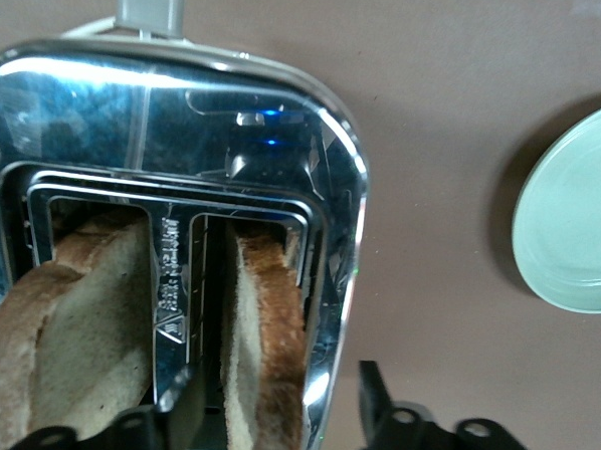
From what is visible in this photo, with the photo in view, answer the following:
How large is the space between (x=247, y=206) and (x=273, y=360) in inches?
2.18

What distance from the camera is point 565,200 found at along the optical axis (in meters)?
0.33

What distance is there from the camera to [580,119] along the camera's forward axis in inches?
12.45

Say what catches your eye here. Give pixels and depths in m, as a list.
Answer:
- mint-green plate (574, 223): 0.342 m

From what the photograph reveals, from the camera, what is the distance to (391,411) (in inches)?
4.51

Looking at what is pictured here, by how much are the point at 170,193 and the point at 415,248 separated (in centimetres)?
26.7

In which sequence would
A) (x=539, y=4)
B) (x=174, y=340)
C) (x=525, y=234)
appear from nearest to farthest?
(x=174, y=340) → (x=539, y=4) → (x=525, y=234)

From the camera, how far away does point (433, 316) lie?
0.39 m

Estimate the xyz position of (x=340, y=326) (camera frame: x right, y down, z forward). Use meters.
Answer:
(0.017, 0.044, 0.167)

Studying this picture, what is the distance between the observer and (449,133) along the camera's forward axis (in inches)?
12.56

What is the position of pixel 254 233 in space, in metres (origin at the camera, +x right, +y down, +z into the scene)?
(-0.019, 0.003, 0.159)

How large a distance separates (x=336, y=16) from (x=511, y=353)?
370 millimetres

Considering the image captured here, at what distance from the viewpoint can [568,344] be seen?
1.319ft

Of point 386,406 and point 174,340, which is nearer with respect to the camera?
point 386,406

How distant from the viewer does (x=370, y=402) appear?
12.5 centimetres

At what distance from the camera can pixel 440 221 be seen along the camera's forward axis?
0.35 metres

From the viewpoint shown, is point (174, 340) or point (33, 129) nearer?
point (33, 129)

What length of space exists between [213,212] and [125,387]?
99 mm
